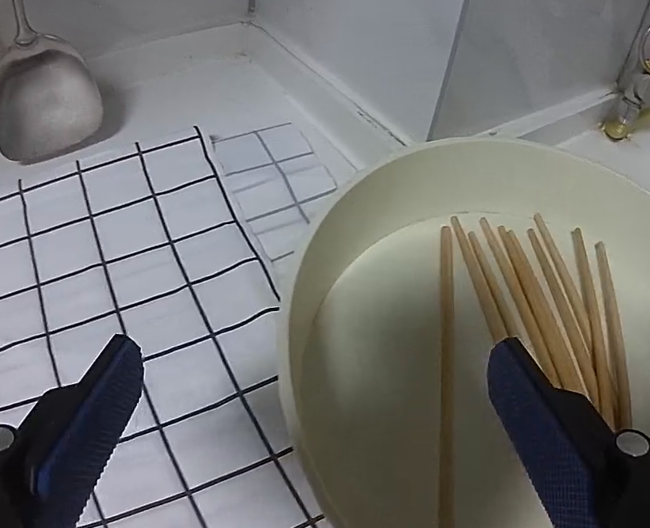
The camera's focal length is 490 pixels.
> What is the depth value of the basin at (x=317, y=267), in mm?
237 mm
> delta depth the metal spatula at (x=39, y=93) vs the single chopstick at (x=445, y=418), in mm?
65 mm
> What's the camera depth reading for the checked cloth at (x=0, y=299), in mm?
264 mm
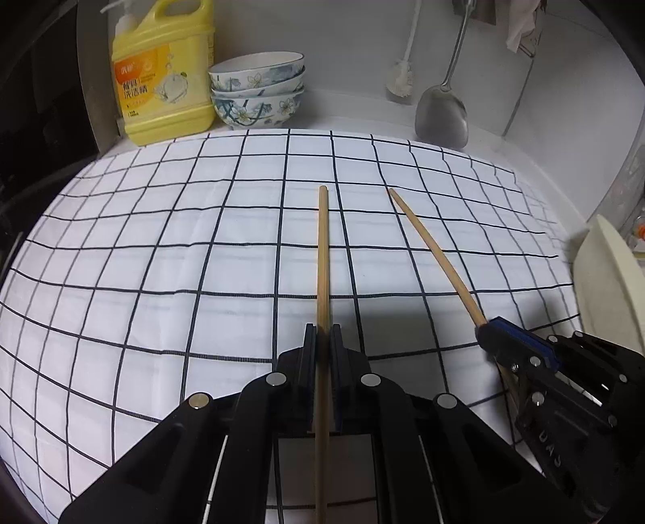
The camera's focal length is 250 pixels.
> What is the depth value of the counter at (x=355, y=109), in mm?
333 mm
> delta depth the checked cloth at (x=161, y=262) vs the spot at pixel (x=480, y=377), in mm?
24 mm
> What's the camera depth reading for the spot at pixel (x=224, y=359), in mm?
116 mm
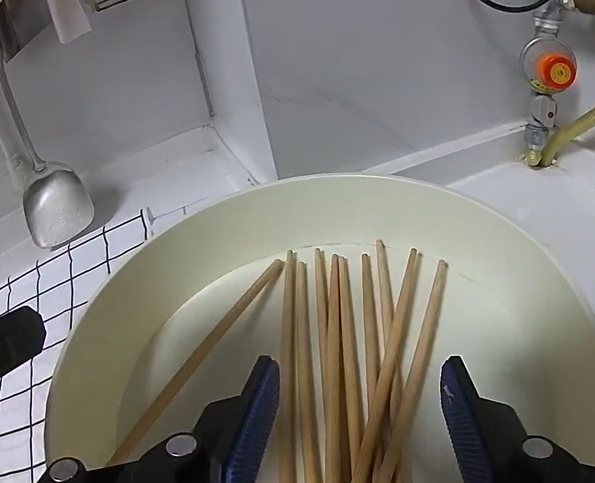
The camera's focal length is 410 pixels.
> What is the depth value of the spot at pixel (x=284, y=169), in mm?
330 mm
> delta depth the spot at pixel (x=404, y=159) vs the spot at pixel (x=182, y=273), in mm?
78 mm
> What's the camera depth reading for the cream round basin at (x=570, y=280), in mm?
175 mm
